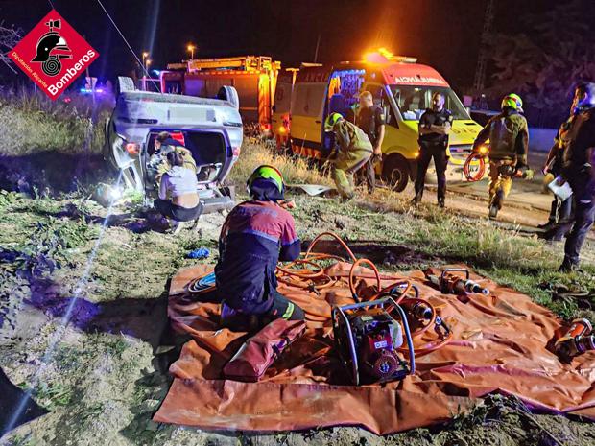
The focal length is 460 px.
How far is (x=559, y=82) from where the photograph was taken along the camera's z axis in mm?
18250

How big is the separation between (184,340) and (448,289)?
255cm

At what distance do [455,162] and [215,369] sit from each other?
21.6 feet

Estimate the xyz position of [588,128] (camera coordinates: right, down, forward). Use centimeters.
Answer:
(326, -106, 514)

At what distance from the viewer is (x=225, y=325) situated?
3631mm

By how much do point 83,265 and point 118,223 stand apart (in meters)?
1.38

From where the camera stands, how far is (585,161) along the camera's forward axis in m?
5.10

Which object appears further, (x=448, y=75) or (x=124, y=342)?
(x=448, y=75)

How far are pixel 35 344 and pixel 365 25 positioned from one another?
27.1 meters

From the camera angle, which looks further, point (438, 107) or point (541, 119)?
point (541, 119)

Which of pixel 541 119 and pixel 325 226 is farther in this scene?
pixel 541 119

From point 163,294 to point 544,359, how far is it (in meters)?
3.26

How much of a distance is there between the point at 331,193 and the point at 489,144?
2786 millimetres

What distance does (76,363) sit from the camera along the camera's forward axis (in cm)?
327

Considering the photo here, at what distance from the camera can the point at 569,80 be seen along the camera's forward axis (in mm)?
17938

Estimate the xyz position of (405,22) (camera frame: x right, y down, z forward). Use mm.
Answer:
(5948, -11050, 25281)

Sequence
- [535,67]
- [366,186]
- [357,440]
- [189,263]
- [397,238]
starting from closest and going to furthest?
[357,440], [189,263], [397,238], [366,186], [535,67]

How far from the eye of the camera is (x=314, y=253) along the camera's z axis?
5.20 m

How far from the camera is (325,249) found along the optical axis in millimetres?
5832

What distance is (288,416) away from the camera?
2773mm

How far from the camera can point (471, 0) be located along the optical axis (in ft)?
76.2

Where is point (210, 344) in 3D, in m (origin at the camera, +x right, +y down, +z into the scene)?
(-0.64, 0.90, 3.39)

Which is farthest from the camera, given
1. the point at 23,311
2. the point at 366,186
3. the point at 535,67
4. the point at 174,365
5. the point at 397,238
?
the point at 535,67
